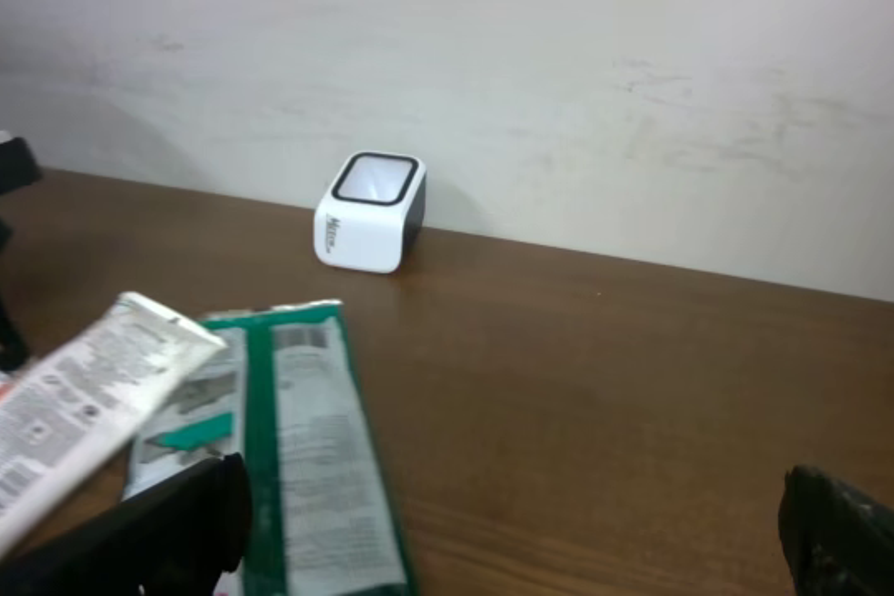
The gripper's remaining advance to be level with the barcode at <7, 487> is 128 mm.
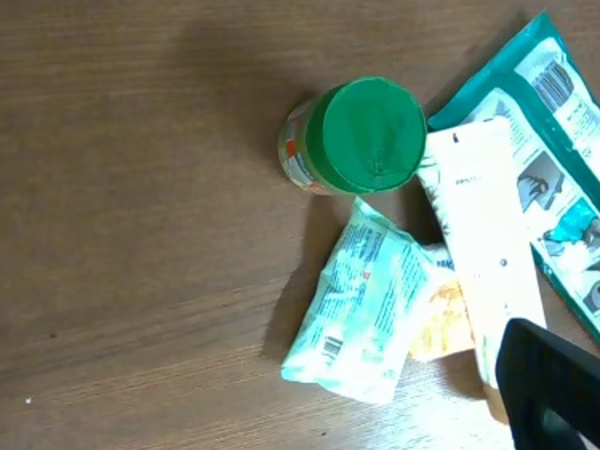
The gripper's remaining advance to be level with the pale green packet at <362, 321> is 191 mm.
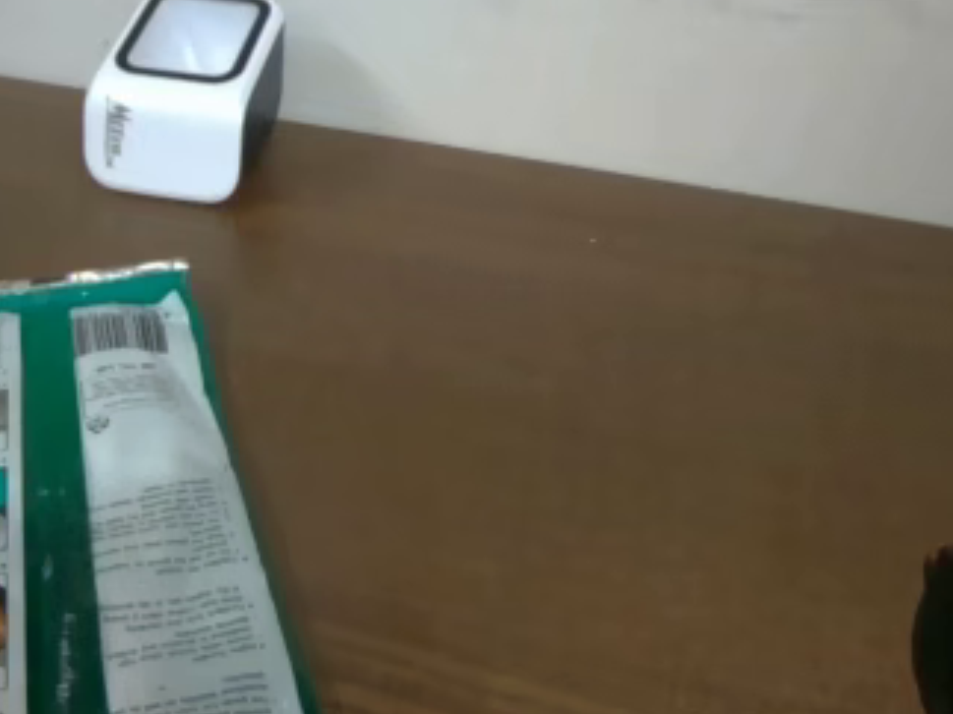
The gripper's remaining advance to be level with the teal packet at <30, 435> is 208 mm.
